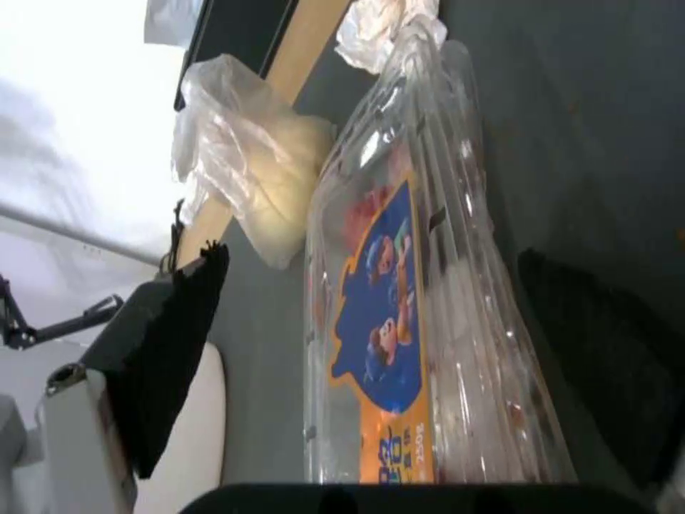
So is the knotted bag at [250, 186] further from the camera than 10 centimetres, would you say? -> Yep.
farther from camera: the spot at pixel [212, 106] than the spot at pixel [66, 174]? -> Nope.
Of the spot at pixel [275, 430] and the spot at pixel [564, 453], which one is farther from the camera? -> spot at pixel [275, 430]
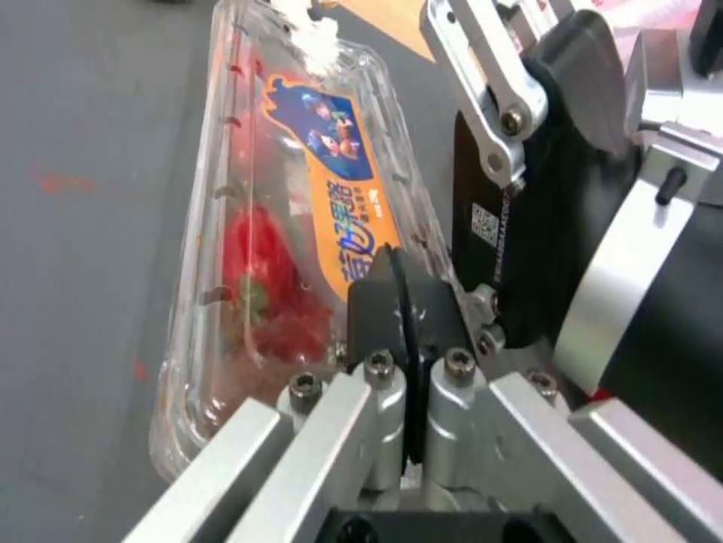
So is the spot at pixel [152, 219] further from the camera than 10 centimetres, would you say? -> Yep.
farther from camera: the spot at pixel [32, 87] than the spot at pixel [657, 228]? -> Yep.
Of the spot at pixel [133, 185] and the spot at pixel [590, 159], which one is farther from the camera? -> spot at pixel [133, 185]
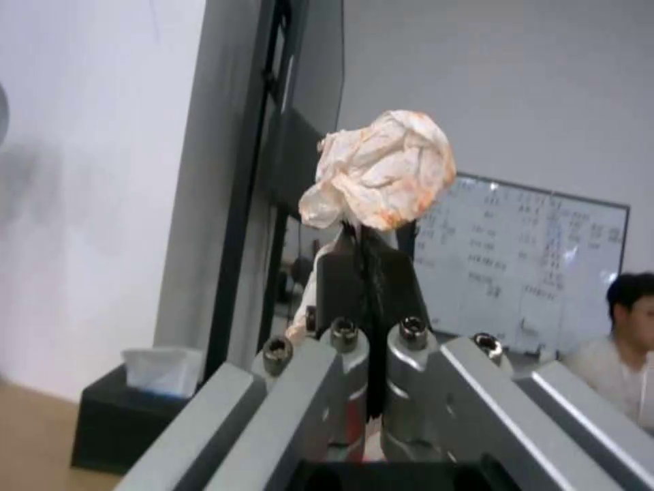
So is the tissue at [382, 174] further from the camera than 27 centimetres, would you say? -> Nope.
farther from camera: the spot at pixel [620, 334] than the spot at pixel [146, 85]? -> Yep.
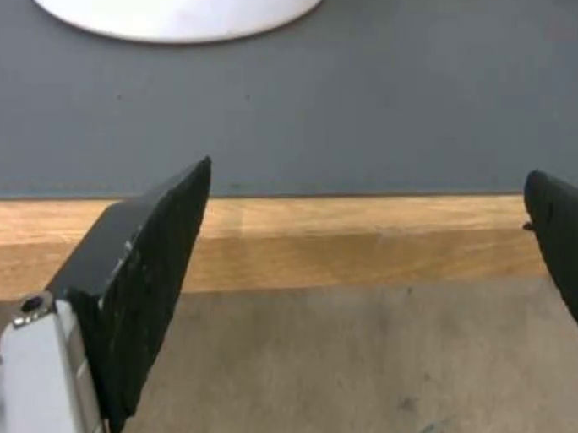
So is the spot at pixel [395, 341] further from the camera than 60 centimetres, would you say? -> Yep.
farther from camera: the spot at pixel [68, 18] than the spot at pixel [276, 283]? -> Yep.
